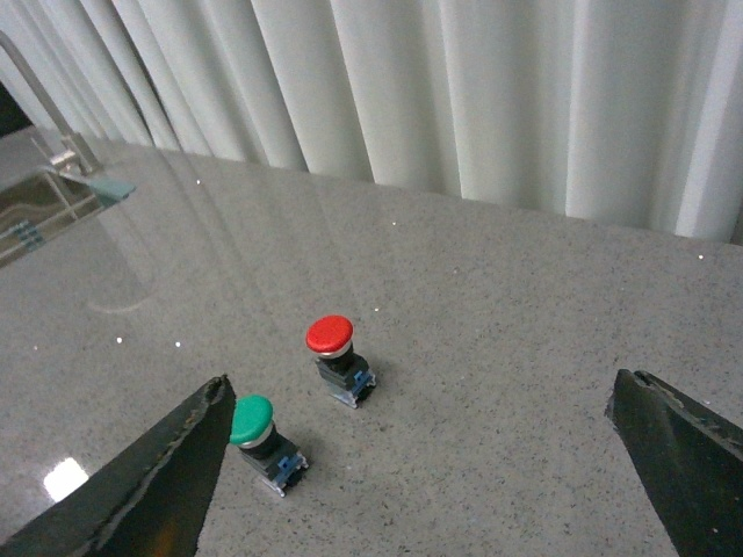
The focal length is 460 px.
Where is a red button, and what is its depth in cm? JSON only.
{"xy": [331, 331], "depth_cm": 35.4}
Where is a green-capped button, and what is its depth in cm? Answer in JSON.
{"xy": [251, 418], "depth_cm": 31.3}
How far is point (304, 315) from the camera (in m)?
0.50
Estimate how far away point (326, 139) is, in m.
0.70
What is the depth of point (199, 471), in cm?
8.3
